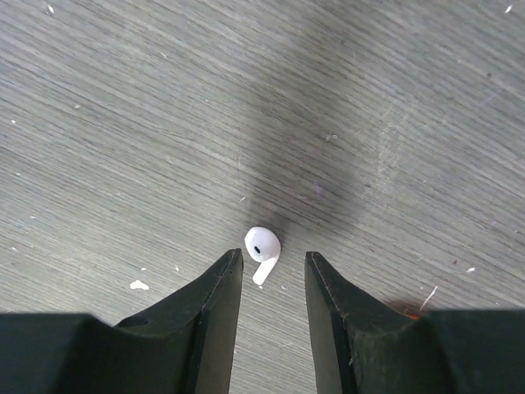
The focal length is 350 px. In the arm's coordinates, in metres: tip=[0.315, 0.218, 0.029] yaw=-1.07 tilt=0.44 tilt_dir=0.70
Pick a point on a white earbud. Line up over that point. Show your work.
White earbud: pixel (261, 242)
Where the gripper would land: (275, 244)
Error right in the image ≈ -0.006 m
Error up in the image ≈ 0.001 m
Image right, in the arm's axes = (cos(yaw), sin(yaw)) = (cos(-1.07), sin(-1.07)) = (0.480, -0.877)
Image up, in the arm's axes = (-sin(yaw), cos(yaw)) = (0.877, 0.480)
Move = error right * image right + error up * image up = -0.006 * (0.480, -0.877) + 0.001 * (0.877, 0.480) = (-0.002, 0.006) m
Goal = tip + move = (0.315, 0.218) + (-0.002, 0.006) = (0.313, 0.224) m
Length of the move = sqrt((-0.002)^2 + 0.006^2) = 0.006 m
Lined up before moving (within 0.02 m)? 0.006 < 0.02, so yes
